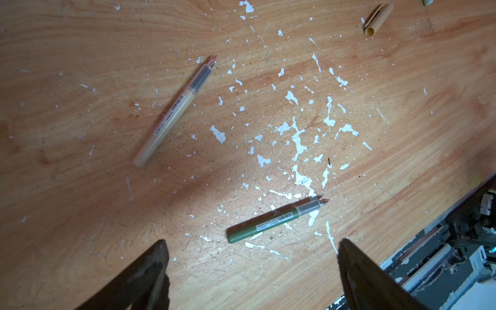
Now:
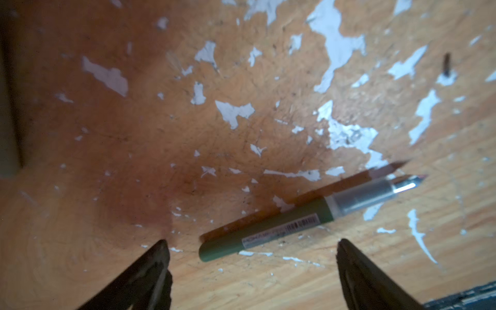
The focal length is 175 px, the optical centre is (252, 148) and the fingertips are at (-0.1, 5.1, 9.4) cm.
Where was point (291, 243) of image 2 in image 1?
[275, 238]
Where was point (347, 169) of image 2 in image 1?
[302, 195]
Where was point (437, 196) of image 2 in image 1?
[334, 215]
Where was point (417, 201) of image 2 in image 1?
[328, 217]
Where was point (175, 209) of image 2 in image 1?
[219, 206]
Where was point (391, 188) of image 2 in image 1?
[318, 203]
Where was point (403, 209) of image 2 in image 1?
[323, 221]
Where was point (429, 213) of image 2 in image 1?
[333, 224]
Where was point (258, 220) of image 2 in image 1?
[261, 220]
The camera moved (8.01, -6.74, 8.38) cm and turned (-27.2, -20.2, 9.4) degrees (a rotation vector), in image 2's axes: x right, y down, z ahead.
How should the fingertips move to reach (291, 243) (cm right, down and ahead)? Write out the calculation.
Match in image 1: (275, 238)
Lens distortion: small
Without the rotation = (275, 238) rotated by (27.2, 20.2, -9.4) degrees = (346, 142)
Disparity in y = 142 − 243 = -101 px
Pixels from centre = 142 − 148 = -6 px
Depth = (focal length × move down − pixels from centre × move ahead) / disparity = (175 × (-6.74) − (-6) × 8.38) / (-101) = (-1179.5 − (-50.28)) / (-101) = -1129.22 / (-101) = 11.2 cm
Right of the camera ≈ 2.5 cm
Down from the camera ≈ 5.7 cm
From the fingertips = (right, down, depth) − fingertips = (2.5, 5.7, 11.2) − (-0.1, 5.1, 9.4) = (2.6, 0.6, 1.8) cm
Is that point where the fingertips would close? maybe
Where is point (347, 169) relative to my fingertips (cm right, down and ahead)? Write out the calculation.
Match in image 1: (302, 195)
Lens distortion: small, but non-square pixels can throw off triangulation
Depth ≈ 8.9 cm
Right of the camera = (x − centre x) × depth / focal length = (347 − 252) × 8.9 / 175 = 4.8 cm
Down from the camera = (y − centre y) × depth / focal length = (169 − 148) × 8.9 / 175 = 1.1 cm
From the fingertips = (right, down, depth) − fingertips = (4.8, 1.1, 8.9) − (-0.1, 5.1, 9.4) = (4.9, -4.0, -0.5) cm
Is that point where the fingertips would close? no
